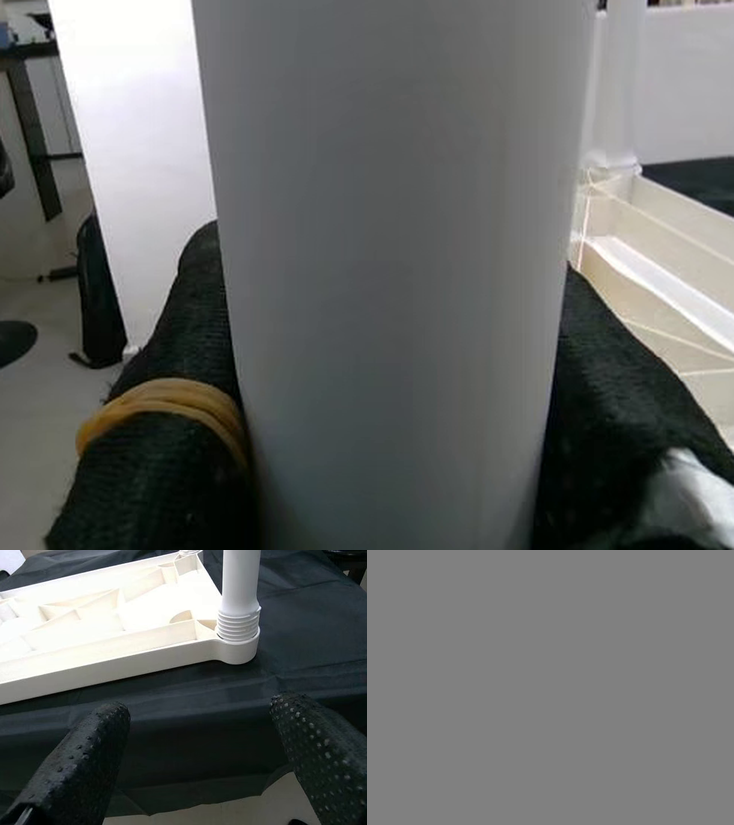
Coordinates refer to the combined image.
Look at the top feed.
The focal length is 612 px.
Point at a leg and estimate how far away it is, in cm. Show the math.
Location: (394, 205)
Edges: (220, 227), (570, 227)
Span in the image = 570 − 220 = 350 px
Real span ≈ 3.4 cm
Depth = focal length × real span / span in the image = 612 × 3.4 / 350 = 5.9 cm
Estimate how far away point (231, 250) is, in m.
0.058
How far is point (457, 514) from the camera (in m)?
0.059
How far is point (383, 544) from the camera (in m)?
0.060
